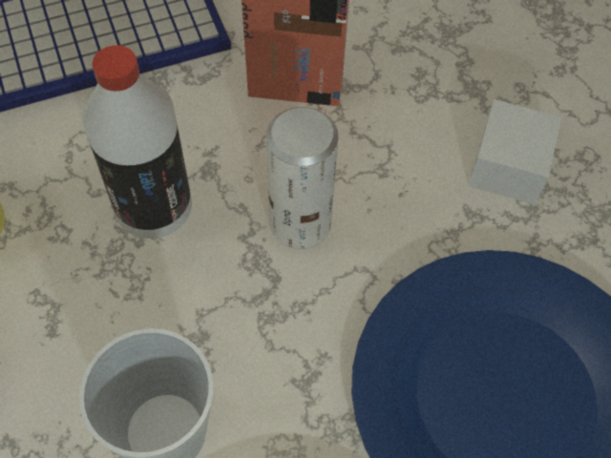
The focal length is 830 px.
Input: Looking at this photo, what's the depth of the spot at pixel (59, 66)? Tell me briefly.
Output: Estimated at 30.8 inches.
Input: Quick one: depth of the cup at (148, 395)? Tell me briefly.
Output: It's roughly 25.0 inches from the lens.
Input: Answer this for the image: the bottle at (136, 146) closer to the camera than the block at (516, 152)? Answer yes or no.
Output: yes
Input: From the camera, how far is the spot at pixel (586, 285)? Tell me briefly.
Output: It's 26.8 inches away.
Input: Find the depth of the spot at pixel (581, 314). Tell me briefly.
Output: About 26.5 inches.
